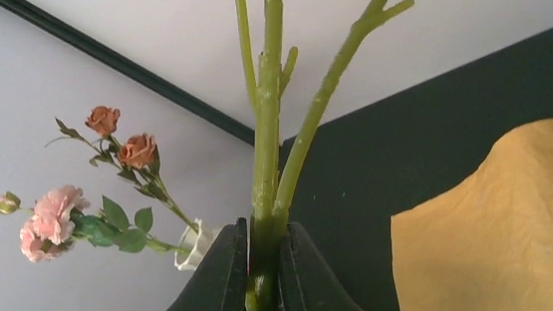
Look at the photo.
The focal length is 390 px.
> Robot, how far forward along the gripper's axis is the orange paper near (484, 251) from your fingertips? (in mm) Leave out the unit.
237
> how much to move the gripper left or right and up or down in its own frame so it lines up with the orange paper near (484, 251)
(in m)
0.243 right and 0.247 down
